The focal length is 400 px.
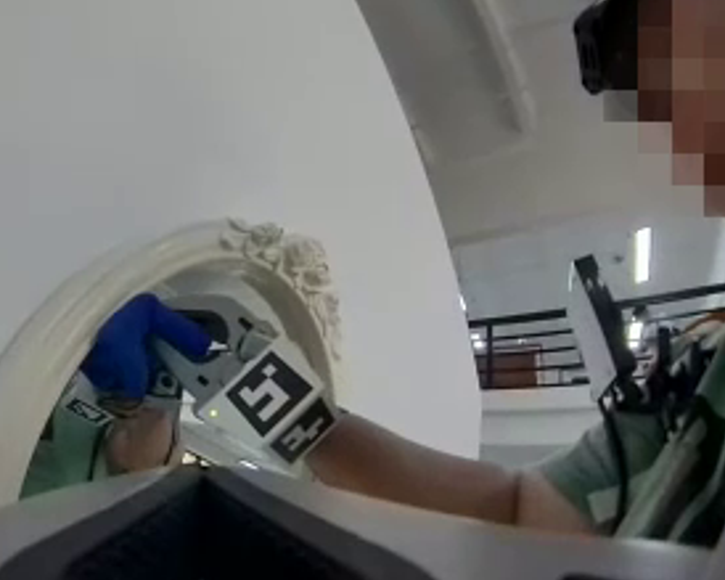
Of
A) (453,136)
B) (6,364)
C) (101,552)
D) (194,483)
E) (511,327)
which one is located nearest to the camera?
(101,552)

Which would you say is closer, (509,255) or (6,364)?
(6,364)

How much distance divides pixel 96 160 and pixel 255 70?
423 mm

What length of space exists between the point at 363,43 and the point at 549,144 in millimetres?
4435

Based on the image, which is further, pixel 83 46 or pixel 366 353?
pixel 366 353

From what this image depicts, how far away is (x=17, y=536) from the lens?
0.171 feet

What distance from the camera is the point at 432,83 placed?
4713 millimetres

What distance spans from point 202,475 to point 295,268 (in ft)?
1.573

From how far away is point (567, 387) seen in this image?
141.84 inches

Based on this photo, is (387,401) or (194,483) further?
(387,401)

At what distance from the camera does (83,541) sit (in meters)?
0.058

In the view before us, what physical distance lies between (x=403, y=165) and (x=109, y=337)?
1258mm

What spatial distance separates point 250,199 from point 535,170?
5323mm

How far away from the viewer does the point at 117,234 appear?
35.8cm

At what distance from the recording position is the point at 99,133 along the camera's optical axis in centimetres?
34.6

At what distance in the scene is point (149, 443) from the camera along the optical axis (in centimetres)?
33.0

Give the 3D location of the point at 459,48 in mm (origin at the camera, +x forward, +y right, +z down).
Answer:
(4429, 1272, -2704)

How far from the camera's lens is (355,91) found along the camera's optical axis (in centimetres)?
112.5

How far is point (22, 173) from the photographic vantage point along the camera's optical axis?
10.40 inches

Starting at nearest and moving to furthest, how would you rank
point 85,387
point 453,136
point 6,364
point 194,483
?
point 194,483
point 6,364
point 85,387
point 453,136

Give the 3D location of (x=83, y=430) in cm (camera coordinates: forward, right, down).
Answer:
(29.9, -24.7, 13.9)

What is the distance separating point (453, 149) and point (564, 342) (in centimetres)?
269.2

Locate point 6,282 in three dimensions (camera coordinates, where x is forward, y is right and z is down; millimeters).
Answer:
(245, -293, -3)
